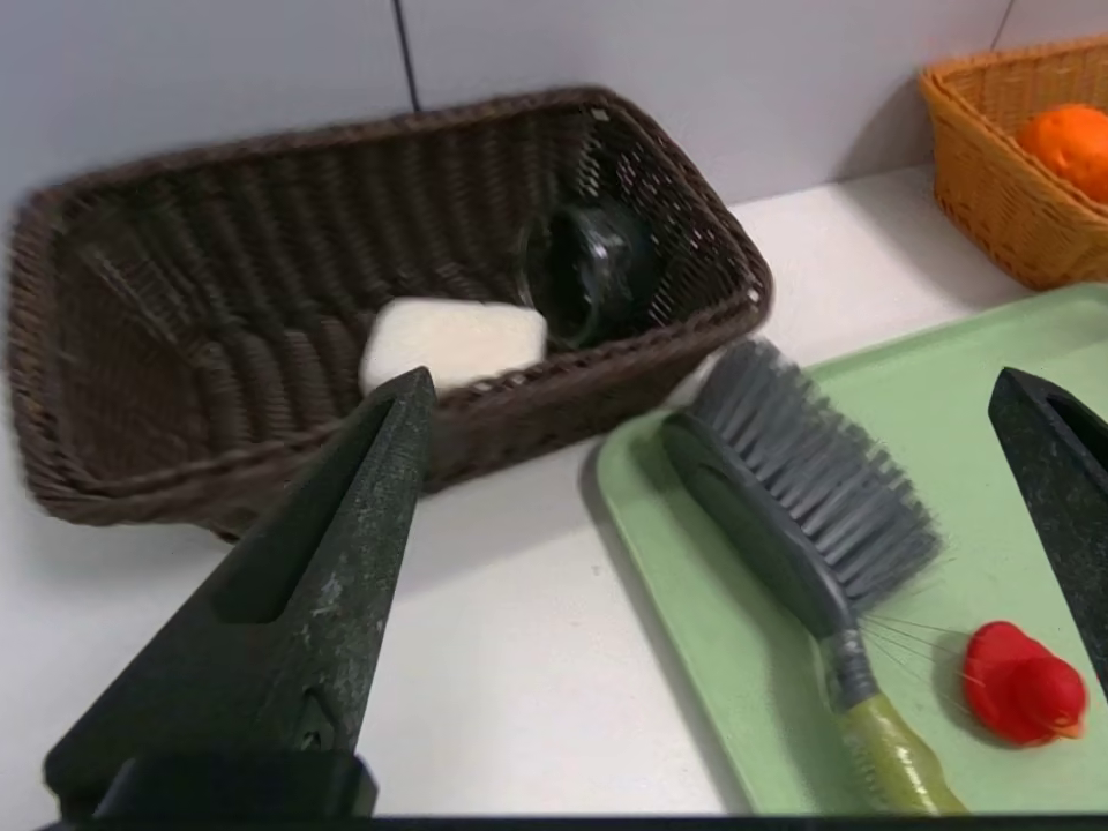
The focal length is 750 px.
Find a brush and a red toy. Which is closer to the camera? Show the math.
Brush: pixel (805, 492), depth ≈ 32.6 cm
Red toy: pixel (1019, 682), depth ≈ 29.6 cm
Comparison: 29.6 < 32.6
Answer: red toy
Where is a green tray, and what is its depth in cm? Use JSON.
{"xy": [1082, 336], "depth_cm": 46.3}
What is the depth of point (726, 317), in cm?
32.5
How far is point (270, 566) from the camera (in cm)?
8.0
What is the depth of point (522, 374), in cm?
29.1
